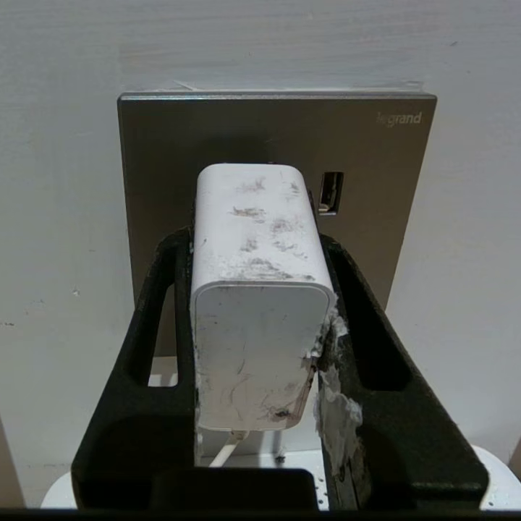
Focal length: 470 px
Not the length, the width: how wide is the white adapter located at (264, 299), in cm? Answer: Roughly 2.6 cm.
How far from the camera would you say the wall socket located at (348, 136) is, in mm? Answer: Roughly 121 mm.
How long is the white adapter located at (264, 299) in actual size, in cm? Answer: Roughly 6.2 cm.
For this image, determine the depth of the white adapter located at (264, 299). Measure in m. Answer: Roughly 0.085 m.
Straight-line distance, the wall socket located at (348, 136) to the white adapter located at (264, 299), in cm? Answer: Roughly 5.9 cm.
